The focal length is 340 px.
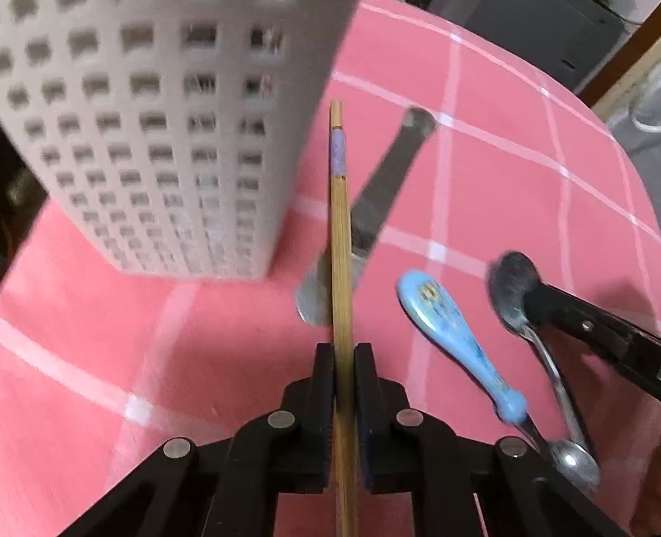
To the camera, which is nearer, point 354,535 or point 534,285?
point 354,535

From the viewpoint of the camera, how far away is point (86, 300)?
109 mm

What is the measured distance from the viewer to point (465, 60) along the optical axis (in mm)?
218

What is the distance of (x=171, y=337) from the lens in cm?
11.5

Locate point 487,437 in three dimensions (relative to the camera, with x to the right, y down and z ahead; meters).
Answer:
(0.068, 0.074, 0.122)

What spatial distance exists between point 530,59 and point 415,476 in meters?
1.204

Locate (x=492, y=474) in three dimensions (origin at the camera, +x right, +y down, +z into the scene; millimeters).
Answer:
(37, 47, 60)

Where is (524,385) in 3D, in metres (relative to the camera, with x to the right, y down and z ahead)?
(0.094, 0.057, 0.137)

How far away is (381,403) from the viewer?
8.4 centimetres

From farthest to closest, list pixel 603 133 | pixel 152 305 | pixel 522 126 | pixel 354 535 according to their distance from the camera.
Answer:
pixel 603 133 > pixel 522 126 > pixel 152 305 > pixel 354 535

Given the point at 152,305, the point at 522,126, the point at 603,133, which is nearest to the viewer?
the point at 152,305

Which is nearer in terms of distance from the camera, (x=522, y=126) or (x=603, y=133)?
(x=522, y=126)

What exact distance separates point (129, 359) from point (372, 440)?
9.2cm

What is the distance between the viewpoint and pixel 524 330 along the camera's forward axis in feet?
0.477

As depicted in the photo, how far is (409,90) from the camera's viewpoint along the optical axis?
200mm

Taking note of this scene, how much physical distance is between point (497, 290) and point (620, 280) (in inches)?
5.16

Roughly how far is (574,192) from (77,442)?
32.1 cm

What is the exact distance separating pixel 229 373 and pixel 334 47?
0.109 metres

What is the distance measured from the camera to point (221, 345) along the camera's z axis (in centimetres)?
11.9

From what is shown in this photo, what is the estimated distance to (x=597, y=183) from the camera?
20.7 cm

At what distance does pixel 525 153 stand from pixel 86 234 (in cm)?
25.2

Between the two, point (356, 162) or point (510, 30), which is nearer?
point (356, 162)

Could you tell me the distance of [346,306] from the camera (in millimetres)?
122
